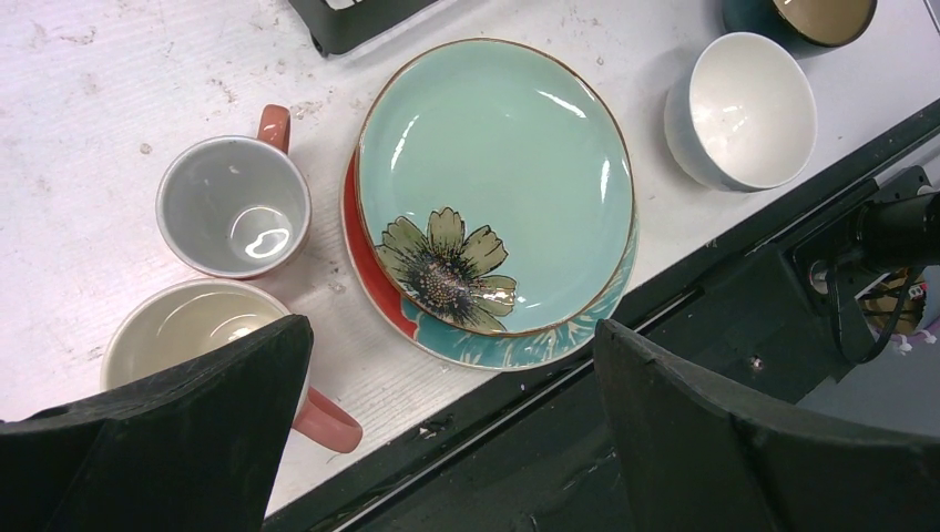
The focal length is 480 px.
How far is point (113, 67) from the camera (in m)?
0.296
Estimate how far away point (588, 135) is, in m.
0.347
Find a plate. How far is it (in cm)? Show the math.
Location: (494, 183)
Edge pixels: (494, 41), (494, 335)
Span in the image = 335 - 41 = 294 px
Actual span: about 19.7 cm
Depth = focal length * actual span / span in the image = 480 * 19.7 / 294 = 32.2 cm
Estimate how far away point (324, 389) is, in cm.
31.4
